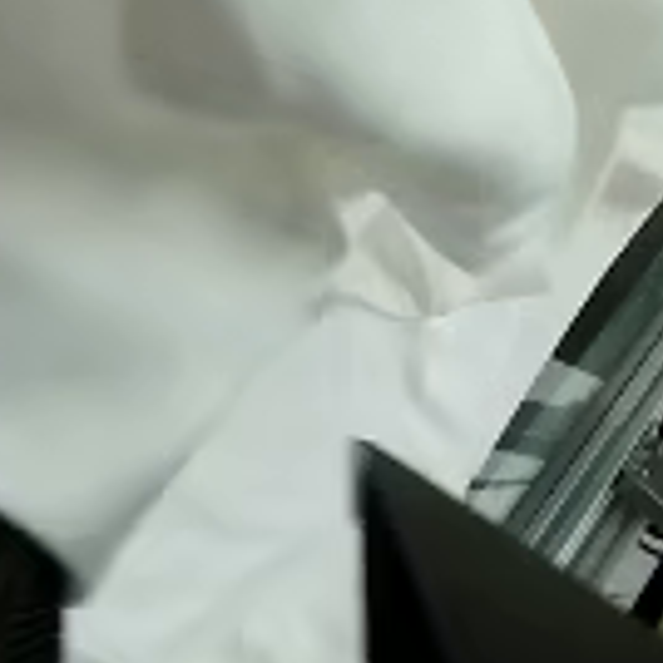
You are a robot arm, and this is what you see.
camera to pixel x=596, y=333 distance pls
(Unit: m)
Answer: 0.520
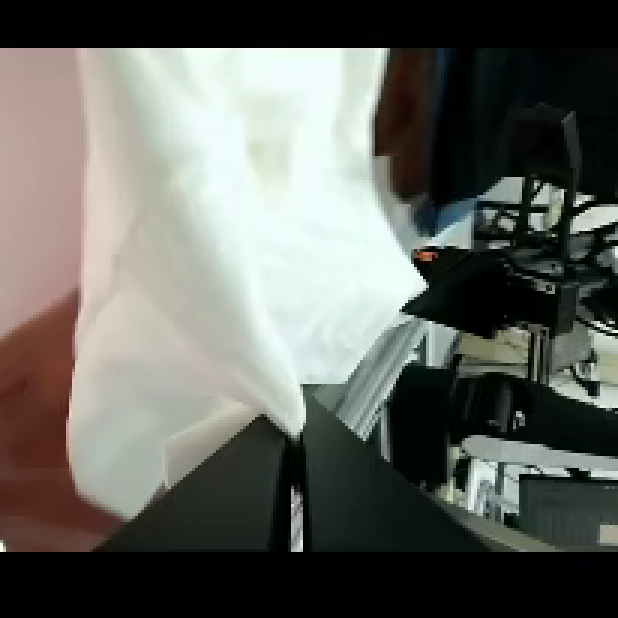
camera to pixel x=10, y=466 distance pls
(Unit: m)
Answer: 0.304
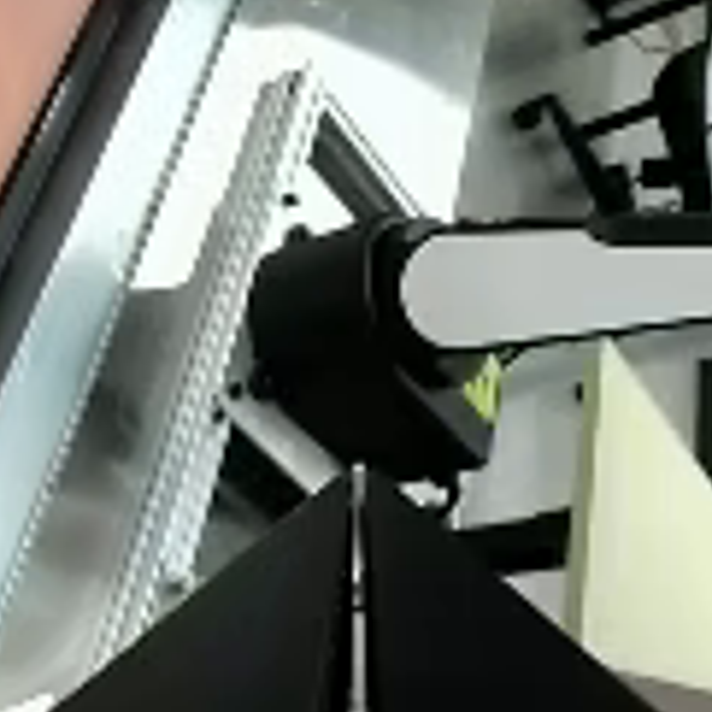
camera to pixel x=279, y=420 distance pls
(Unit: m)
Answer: 0.699
